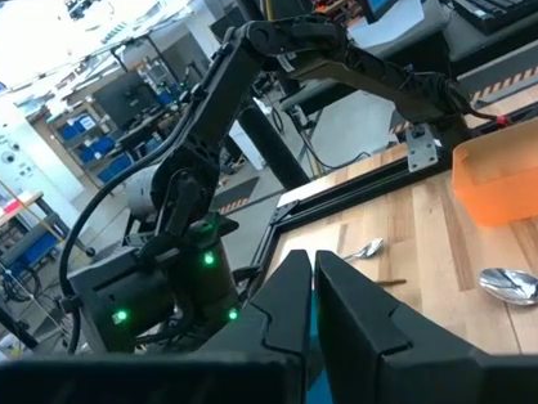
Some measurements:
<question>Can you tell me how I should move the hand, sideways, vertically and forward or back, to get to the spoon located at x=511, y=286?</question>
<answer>right by 22.9cm, down by 17.5cm and forward by 26.6cm</answer>
